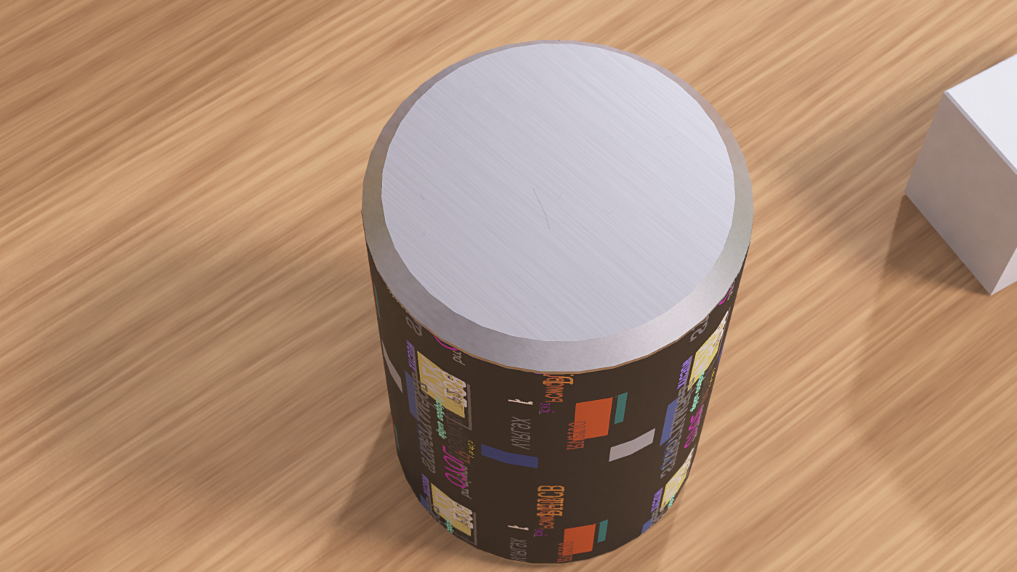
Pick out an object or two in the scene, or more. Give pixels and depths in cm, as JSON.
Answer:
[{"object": "can", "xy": [553, 291], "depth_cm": 29.2}]

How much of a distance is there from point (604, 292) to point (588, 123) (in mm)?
37

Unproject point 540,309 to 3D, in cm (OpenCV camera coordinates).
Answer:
(0.6, 0.4, 29.0)

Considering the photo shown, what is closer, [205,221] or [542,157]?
[542,157]

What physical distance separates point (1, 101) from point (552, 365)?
0.23 meters

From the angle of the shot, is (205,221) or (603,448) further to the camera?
(205,221)

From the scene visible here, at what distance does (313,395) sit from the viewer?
0.40 m

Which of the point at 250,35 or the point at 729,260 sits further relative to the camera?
the point at 250,35

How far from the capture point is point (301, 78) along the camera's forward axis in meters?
0.45

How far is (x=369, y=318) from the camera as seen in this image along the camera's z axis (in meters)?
0.41

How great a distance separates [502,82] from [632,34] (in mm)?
152

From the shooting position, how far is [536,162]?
30.5cm

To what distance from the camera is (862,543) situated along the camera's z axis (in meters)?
0.39

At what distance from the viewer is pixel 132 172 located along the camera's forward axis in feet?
1.43

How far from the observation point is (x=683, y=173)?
0.30m

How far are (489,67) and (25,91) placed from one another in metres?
0.18

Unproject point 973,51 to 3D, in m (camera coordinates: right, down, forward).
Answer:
(0.130, -0.066, 0.456)

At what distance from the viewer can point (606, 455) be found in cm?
32.5
